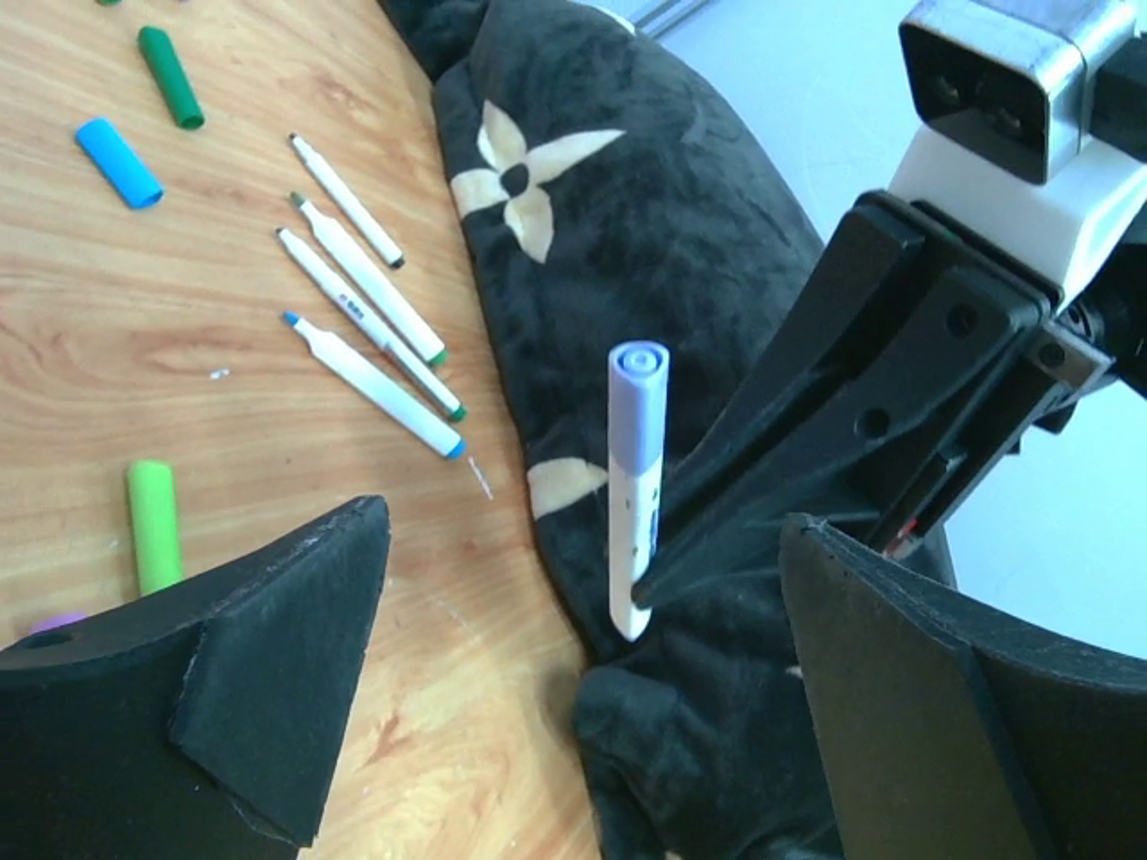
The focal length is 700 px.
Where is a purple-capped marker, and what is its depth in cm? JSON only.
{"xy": [638, 362], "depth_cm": 14.0}
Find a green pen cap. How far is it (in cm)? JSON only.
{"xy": [156, 49], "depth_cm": 29.3}
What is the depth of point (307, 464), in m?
0.28
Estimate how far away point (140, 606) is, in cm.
8.8
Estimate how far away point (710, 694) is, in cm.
32.8
